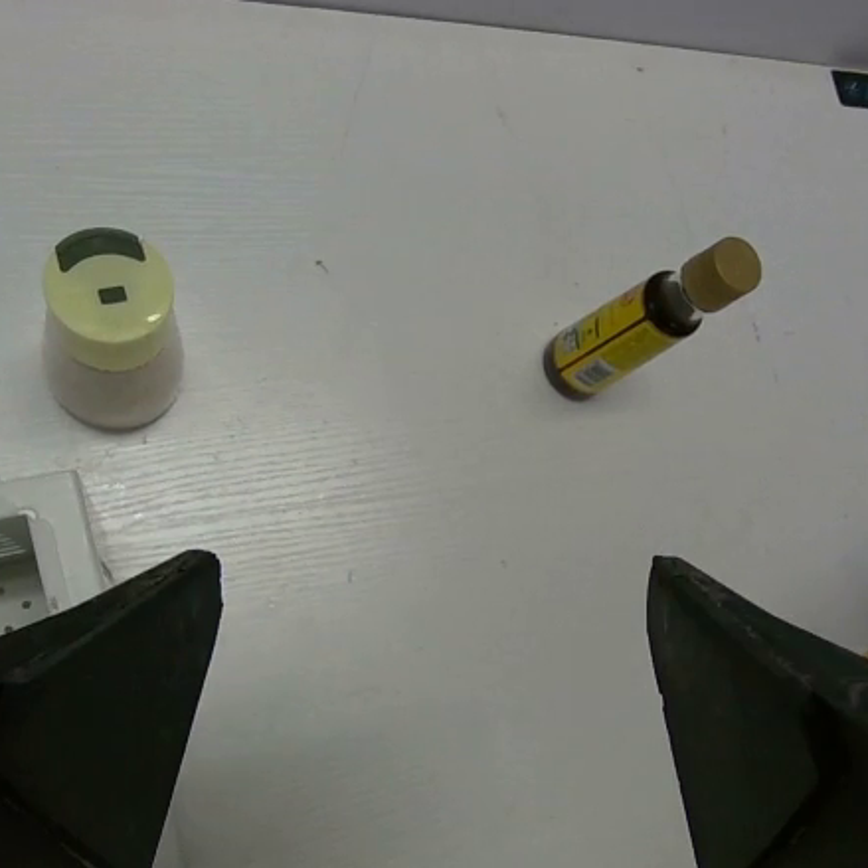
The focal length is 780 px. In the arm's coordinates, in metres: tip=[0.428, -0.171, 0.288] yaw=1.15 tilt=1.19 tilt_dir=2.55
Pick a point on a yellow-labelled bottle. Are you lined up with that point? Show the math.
Yellow-labelled bottle: pixel (598, 350)
Spot straight below the gripper: (232, 645)
Error right in the image ≈ 0.176 m
Error up in the image ≈ 0.163 m
Image right, in the arm's axes = (cos(yaw), sin(yaw)) = (cos(1.15), sin(1.15)) = (0.408, 0.913)
Image up, in the arm's axes = (-sin(yaw), cos(yaw)) = (-0.913, 0.408)
Move = error right × image right + error up × image up = 0.176 × (0.408, 0.913) + 0.163 × (-0.913, 0.408) = (-0.077, 0.227) m
Target = tip + move = (0.428, -0.171) + (-0.077, 0.227) = (0.351, 0.056) m
Length of the move = √((-0.077)² + 0.227²) = 0.240 m
Lined up (within 0.02 m)? 0.240 ≥ 0.02, so no
